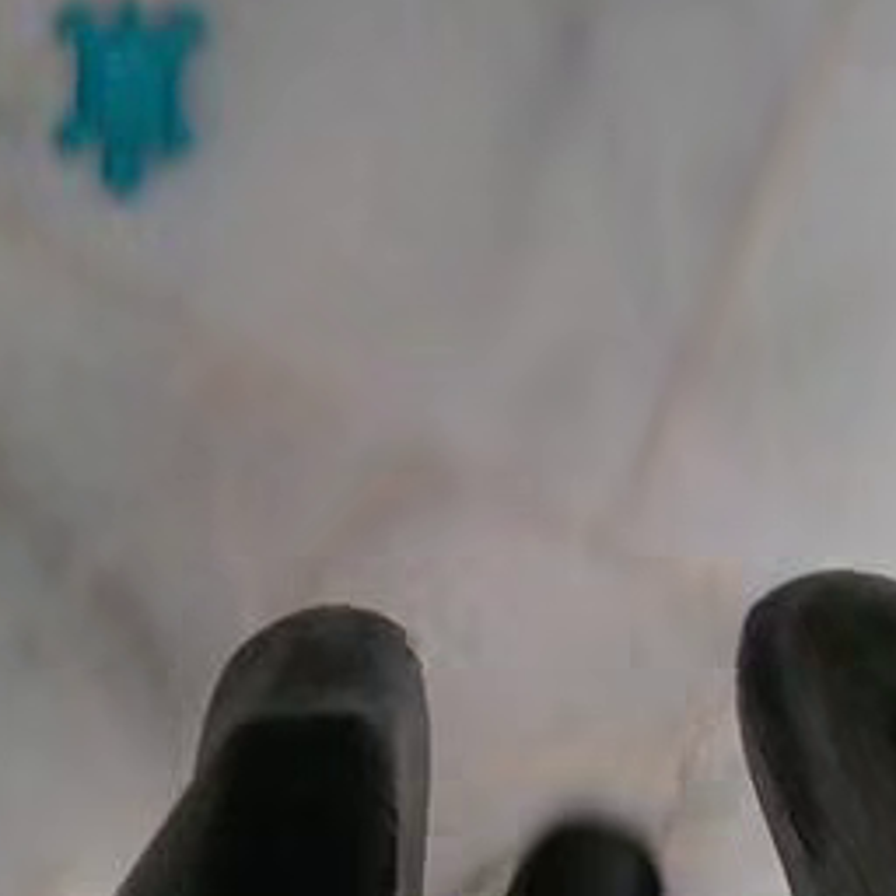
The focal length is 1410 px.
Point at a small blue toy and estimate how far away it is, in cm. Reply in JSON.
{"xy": [131, 50], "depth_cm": 65.3}
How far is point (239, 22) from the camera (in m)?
0.665
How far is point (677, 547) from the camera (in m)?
0.640
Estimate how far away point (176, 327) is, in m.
0.662
